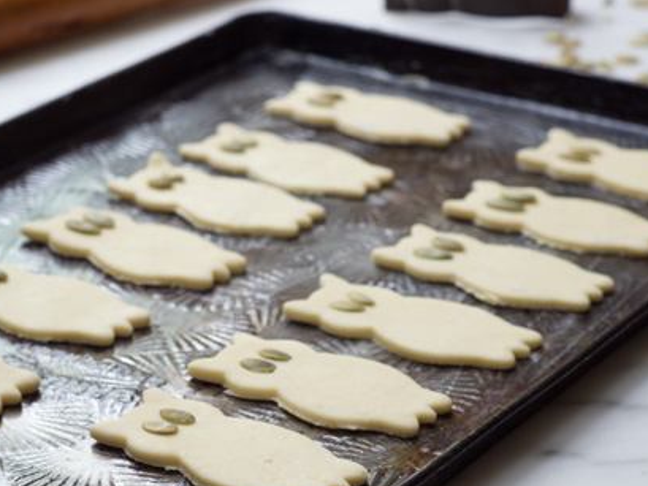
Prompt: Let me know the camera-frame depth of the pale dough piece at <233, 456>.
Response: I'd estimate 0.630 m.

